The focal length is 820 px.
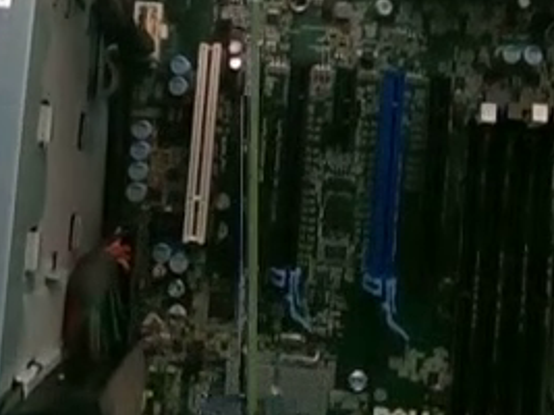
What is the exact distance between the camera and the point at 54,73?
24.8cm

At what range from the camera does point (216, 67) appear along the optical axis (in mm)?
348

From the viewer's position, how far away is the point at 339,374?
0.370 m

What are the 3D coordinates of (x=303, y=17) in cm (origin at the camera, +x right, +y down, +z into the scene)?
(1.2, -8.5, 36.3)

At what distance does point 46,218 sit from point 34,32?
6.7 cm

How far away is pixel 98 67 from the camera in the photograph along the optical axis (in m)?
0.320

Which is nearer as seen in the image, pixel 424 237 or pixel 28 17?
pixel 28 17

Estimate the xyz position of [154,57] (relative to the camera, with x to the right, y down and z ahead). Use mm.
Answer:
(-55, -67, 357)

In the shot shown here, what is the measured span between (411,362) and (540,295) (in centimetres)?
6.3

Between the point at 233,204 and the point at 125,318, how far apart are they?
6.8 cm

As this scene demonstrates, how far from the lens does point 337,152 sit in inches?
14.40

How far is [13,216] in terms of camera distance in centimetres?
21.7

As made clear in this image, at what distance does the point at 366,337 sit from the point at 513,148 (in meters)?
0.105

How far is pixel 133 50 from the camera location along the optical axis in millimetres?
312

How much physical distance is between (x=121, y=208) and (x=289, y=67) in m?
0.096

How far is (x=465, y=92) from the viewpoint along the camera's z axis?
0.367 m

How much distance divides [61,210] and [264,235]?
10.8 cm

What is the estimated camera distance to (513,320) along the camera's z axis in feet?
1.215

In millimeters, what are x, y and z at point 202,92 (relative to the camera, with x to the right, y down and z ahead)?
(-32, -50, 347)

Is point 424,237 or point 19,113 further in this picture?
point 424,237

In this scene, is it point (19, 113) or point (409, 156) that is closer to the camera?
point (19, 113)
